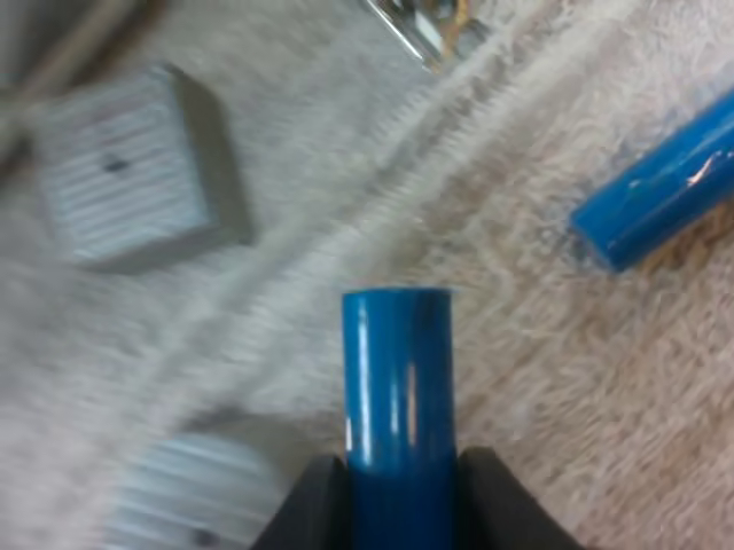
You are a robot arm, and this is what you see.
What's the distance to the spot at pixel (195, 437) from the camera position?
16.4 cm
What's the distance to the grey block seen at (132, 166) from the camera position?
16.5 cm
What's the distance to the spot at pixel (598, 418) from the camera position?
16.8 cm
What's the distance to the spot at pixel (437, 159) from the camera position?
17.6 cm
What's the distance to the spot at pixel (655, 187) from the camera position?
15.2 cm
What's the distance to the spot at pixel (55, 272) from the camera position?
20.5 cm
